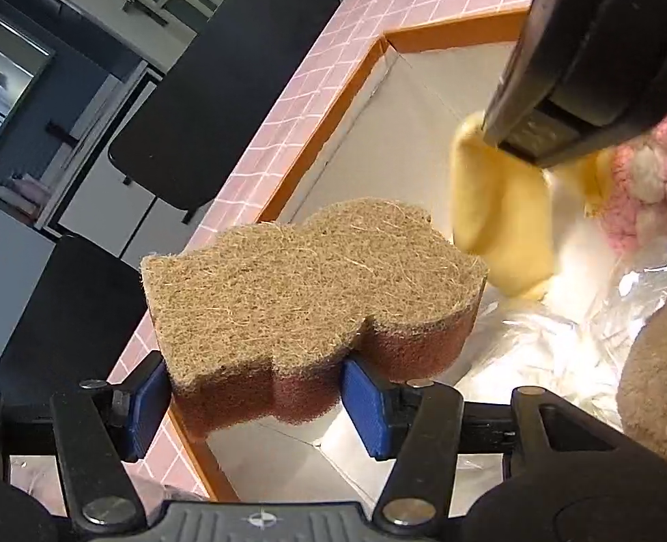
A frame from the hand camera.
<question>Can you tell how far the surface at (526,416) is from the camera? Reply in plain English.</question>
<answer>Seen from the camera, the surface at (526,416) lies at a depth of 9.1 centimetres.</answer>
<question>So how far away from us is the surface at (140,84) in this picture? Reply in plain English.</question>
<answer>From the viewpoint of this photo, the surface at (140,84) is 181.5 centimetres away.</answer>
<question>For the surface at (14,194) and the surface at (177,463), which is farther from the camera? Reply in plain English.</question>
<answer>Looking at the surface at (14,194) and the surface at (177,463), the one further back is the surface at (14,194).</answer>
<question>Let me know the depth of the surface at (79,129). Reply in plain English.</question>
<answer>The z-distance from the camera to the surface at (79,129) is 213.2 centimetres.</answer>
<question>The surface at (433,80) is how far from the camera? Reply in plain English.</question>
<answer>Looking through the camera, the surface at (433,80) is about 25.3 centimetres away.</answer>
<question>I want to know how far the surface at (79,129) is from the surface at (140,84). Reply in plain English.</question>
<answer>The distance from the surface at (79,129) to the surface at (140,84) is 54.9 centimetres.</answer>
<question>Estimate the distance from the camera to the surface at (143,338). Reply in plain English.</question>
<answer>In camera coordinates, the surface at (143,338) has a depth of 51.4 centimetres.</answer>
